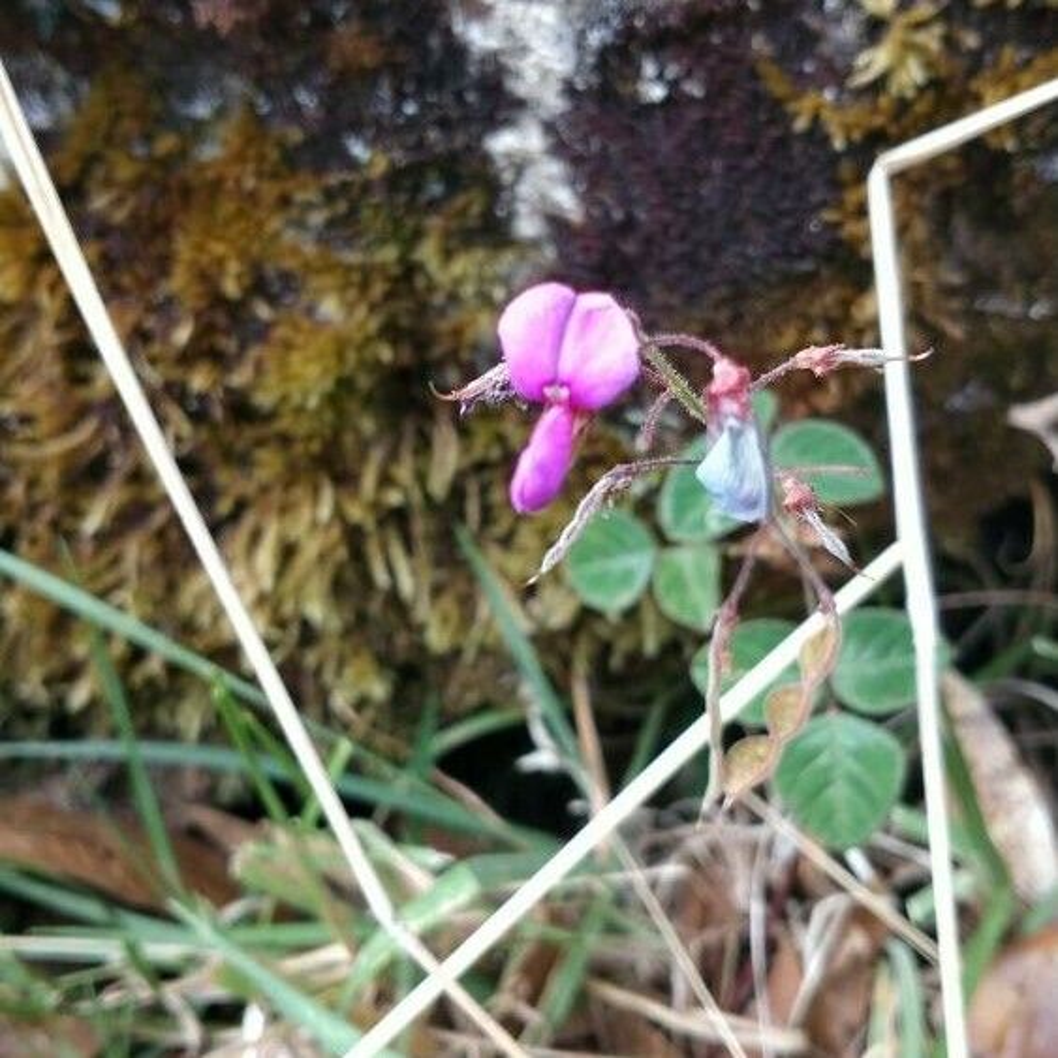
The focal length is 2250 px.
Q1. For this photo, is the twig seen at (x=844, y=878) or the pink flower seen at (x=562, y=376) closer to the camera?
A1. The pink flower.

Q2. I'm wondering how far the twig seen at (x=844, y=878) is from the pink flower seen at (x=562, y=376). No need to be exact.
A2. 7 centimeters.

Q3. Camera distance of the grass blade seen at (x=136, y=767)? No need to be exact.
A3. 18 centimeters.

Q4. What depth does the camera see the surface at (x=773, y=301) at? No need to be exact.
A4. 18 centimeters.

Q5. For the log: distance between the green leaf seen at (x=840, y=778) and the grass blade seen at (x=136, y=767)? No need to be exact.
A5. 6 centimeters.

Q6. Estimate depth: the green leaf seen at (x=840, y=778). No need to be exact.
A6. 18 centimeters.

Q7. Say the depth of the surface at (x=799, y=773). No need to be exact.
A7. 18 centimeters.

